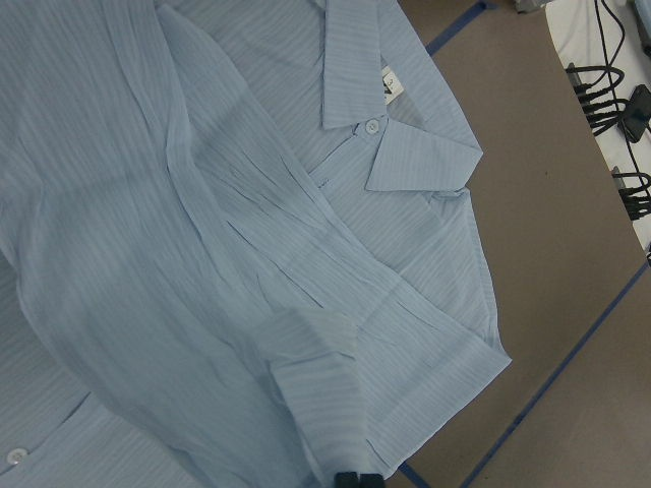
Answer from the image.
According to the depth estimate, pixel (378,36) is 38.7 centimeters from the camera.
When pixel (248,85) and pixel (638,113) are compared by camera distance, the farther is pixel (638,113).
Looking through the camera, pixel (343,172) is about 39.8 centimeters away.
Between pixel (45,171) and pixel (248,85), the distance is 15.0 centimeters.
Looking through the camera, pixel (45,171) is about 29.8 centimeters away.
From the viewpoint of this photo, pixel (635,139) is 68.7 centimeters away.
